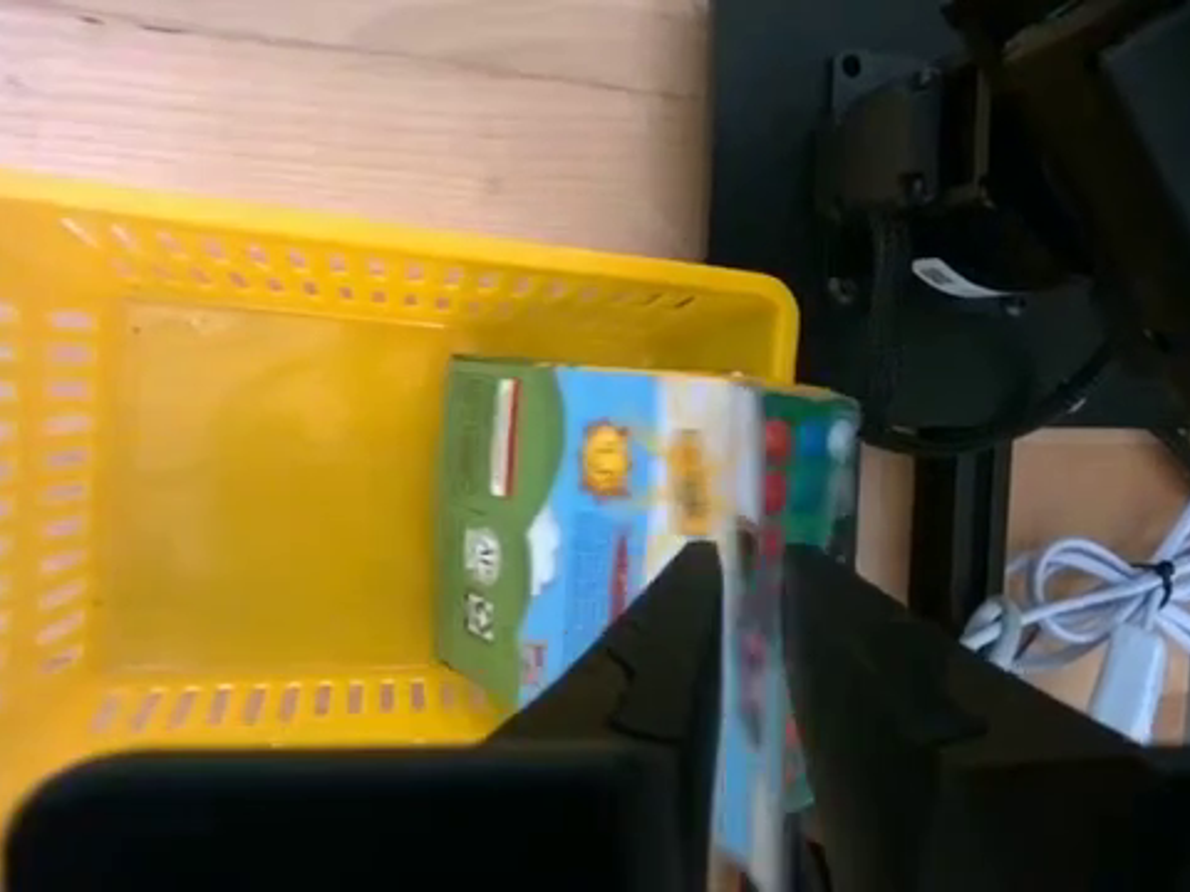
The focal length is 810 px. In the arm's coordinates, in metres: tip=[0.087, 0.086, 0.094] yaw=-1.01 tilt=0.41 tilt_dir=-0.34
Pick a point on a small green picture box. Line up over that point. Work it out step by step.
Small green picture box: at (616, 531)
Where the gripper would land: (596, 472)
Error right in the picture ≈ -0.014 m (measured parallel to the ground, though from here the point appears right of the landing spot)
Error up in the picture ≈ 0.002 m
Picture right, in the arm's axes = (cos(yaw), sin(yaw)) = (cos(-1.01), sin(-1.01)) = (0.532, -0.847)
Picture up, in the arm's axes = (-sin(yaw), cos(yaw)) = (0.847, 0.532)
Move = error right * picture right + error up * picture up = -0.014 * (0.532, -0.847) + 0.002 * (0.847, 0.532) = (-0.006, 0.013) m
Target = tip + move = (0.087, 0.086) + (-0.006, 0.013) = (0.081, 0.099) m
Distance to move = sqrt((-0.006)^2 + 0.013^2) = 0.014 m
Lined up before moving (within 0.02 m)? 0.014 < 0.02, so yes
